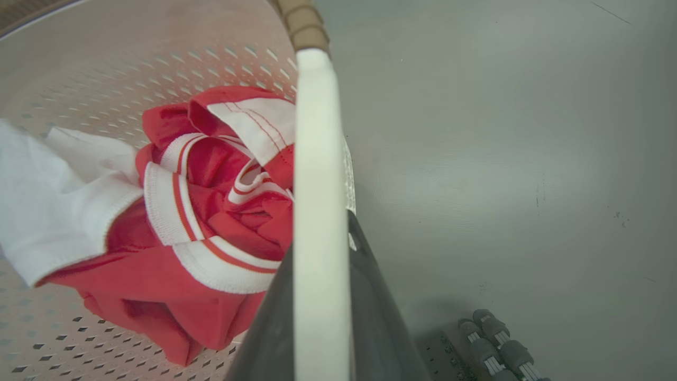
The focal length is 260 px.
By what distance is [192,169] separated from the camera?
0.160 meters

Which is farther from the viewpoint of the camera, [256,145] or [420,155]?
[420,155]

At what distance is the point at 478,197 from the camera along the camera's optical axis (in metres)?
0.334

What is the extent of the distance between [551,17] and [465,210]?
0.277 meters

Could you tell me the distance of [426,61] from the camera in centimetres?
35.7

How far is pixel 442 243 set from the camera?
1.110 feet

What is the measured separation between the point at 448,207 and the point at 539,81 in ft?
0.651

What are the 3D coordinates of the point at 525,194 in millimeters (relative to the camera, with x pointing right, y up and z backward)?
(234, 21, -320)

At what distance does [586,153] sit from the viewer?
0.306 metres

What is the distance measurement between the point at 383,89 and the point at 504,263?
278 millimetres

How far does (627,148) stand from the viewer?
29.5 centimetres

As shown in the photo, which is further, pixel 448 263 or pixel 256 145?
pixel 448 263

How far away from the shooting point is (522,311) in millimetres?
315

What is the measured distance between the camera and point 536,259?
31.3 cm

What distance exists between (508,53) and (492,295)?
0.316 meters

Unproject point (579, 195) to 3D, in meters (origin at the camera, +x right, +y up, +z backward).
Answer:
(0.292, 0.019, -0.305)

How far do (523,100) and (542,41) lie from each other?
0.268 ft

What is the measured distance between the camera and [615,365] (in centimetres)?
29.9

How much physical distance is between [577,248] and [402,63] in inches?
12.81

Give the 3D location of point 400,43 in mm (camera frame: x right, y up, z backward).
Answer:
(87, 236, -360)
